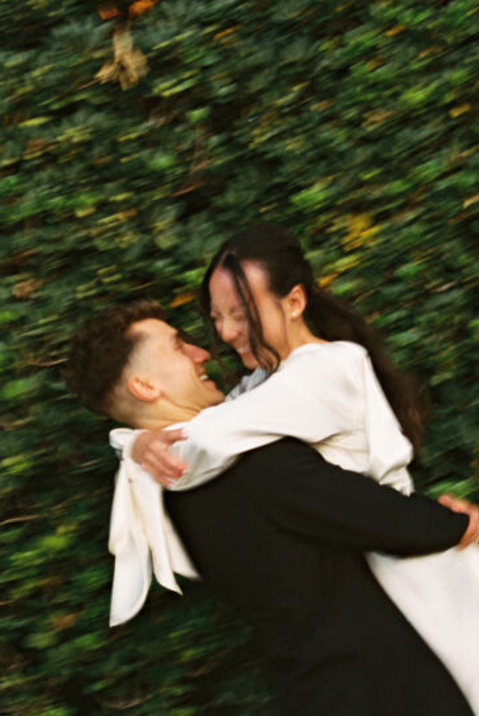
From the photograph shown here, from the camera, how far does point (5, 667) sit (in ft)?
10.4

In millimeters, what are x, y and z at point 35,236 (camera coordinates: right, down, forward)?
(-504, -299, 3229)

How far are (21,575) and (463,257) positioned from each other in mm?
1376

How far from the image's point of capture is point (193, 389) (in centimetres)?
303

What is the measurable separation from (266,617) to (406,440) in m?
0.53

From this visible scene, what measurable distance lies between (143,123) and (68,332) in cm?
56

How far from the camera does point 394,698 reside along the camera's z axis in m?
2.93

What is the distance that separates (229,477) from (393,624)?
1.71ft

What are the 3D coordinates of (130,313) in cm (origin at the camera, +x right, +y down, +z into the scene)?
(-26, -11, 309)

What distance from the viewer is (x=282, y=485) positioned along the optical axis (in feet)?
9.49

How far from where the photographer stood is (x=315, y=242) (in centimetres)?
333

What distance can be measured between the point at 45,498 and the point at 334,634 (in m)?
0.79

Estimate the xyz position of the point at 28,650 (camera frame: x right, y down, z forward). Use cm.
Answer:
(-52, 72, 319)

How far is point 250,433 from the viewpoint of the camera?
289 centimetres

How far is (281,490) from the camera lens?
2892mm

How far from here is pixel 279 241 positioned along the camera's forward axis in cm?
315

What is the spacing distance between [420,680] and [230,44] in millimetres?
1623

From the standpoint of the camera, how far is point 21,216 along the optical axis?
3.22 meters
